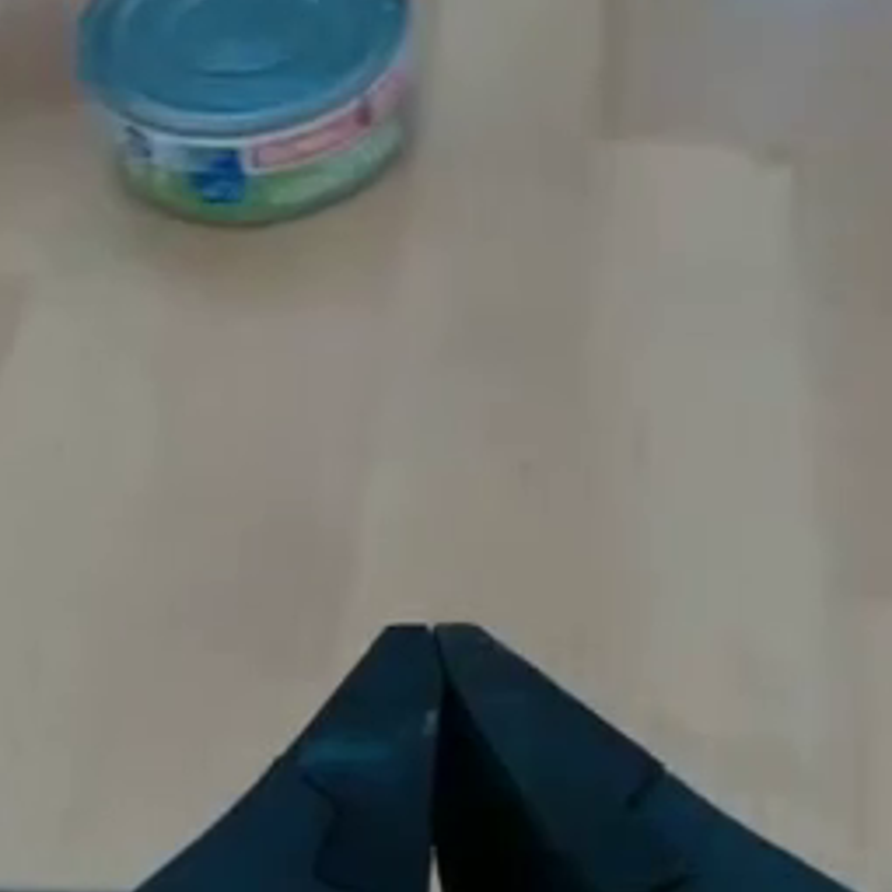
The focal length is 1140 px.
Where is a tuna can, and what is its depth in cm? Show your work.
Pixel: (250, 68)
Edge pixels: (82, 71), (411, 71)
Span in the image = 411 - 82 = 329 px
True span: about 8.0 cm
Distance = focal length * true span / span in the image = 1140 * 8.0 / 329 = 27.7 cm
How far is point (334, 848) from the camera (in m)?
0.064
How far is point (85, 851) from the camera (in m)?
0.201
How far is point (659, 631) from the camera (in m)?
0.212
